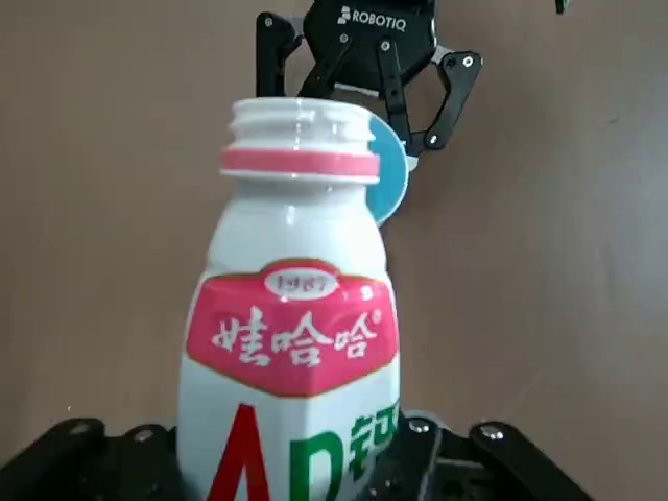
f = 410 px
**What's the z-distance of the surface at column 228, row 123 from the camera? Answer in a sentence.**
It's about 309 mm away.

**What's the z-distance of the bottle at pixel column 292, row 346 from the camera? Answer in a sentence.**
It's about 85 mm away.

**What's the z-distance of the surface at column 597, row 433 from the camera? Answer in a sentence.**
It's about 266 mm away.

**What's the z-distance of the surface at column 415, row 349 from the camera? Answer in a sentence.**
It's about 272 mm away.

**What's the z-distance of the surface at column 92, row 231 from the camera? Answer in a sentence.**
It's about 277 mm away.

